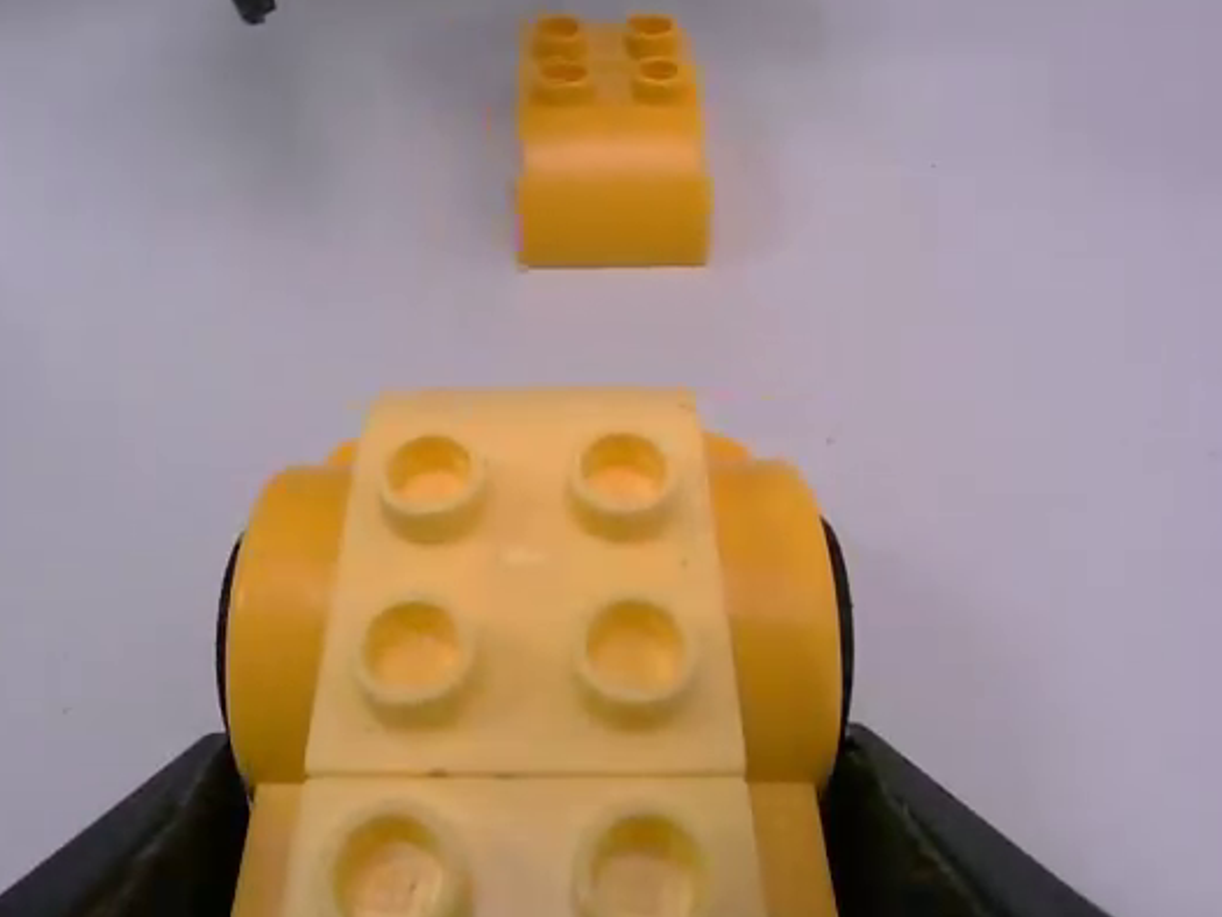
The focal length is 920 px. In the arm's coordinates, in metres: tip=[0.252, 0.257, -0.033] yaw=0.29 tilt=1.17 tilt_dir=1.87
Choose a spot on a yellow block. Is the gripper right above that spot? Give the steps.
Yellow block: at (431, 885)
Spot straight below the gripper: (537, 782)
Error right in the image ≈ -0.007 m
Error up in the image ≈ -0.018 m
Image right, in the arm's axes = (cos(yaw), sin(yaw)) = (cos(0.29), sin(0.29)) = (0.958, 0.286)
Image up, in the arm's axes = (-sin(yaw), cos(yaw)) = (-0.286, 0.958)
Move = error right × image right + error up × image up = -0.007 × (0.958, 0.286) + (-0.018) × (-0.286, 0.958) = (-0.002, -0.019) m
Goal = tip + move = (0.252, 0.257) + (-0.002, -0.019) = (0.250, 0.238) m
Length of the move = √((-0.002)² + (-0.019)²) = 0.019 m
Lined up (within 0.02 m)? 0.019 < 0.02, so yes
